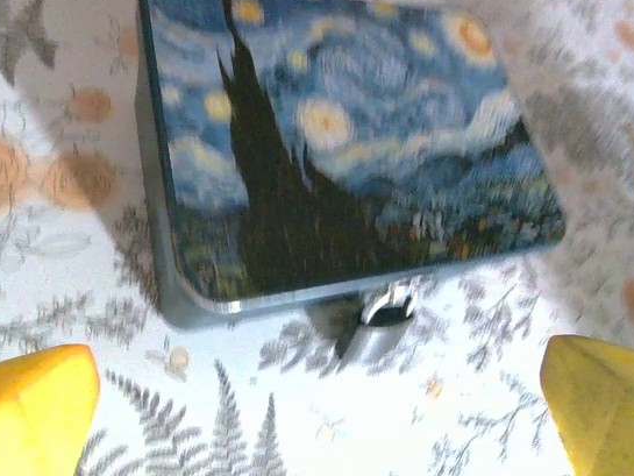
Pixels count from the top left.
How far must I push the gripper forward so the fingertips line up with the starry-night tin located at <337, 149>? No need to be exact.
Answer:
91 mm
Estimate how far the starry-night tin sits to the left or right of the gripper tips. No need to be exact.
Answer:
8 mm to the right
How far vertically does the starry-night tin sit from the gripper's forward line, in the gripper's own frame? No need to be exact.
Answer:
14 mm up
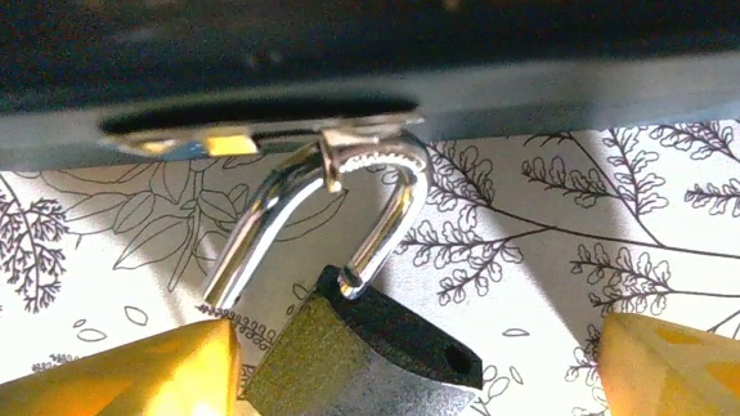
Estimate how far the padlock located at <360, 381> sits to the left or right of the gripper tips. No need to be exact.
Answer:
10 mm to the left
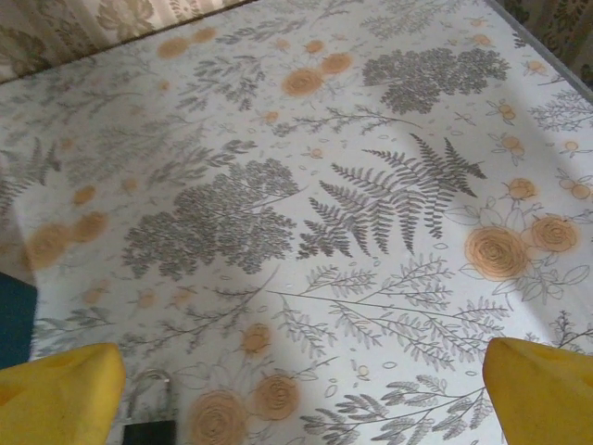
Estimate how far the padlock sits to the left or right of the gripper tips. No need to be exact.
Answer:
87 mm to the left
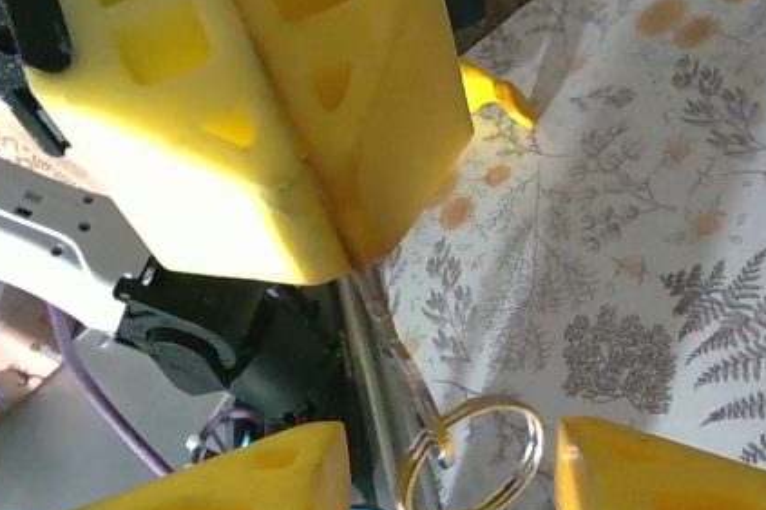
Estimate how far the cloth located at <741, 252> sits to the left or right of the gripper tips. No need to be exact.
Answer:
148 mm to the right
